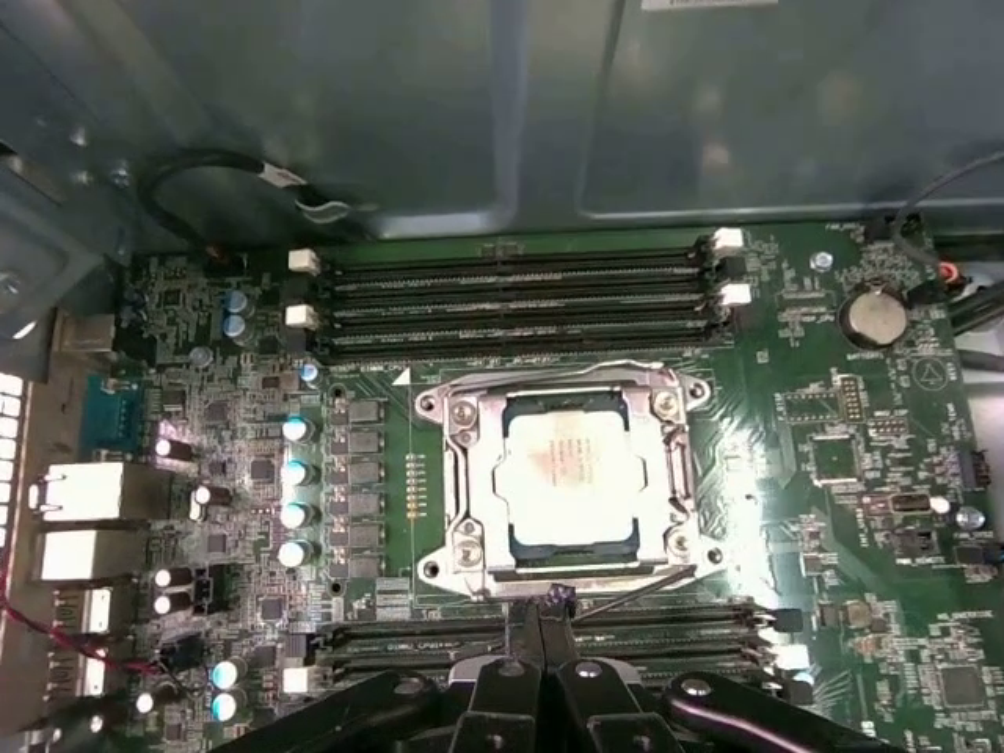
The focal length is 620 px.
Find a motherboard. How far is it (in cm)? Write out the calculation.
Location: (374, 440)
Edges: (49, 487), (985, 487)
Size in the image = 985 - 49 = 936 px
True size ≈ 30.5 cm
Depth = focal length × true size / size in the image = 620 × 30.5 / 936 = 20.2 cm
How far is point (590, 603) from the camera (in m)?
0.204
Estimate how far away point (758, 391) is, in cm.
22.1
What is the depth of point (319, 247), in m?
0.235
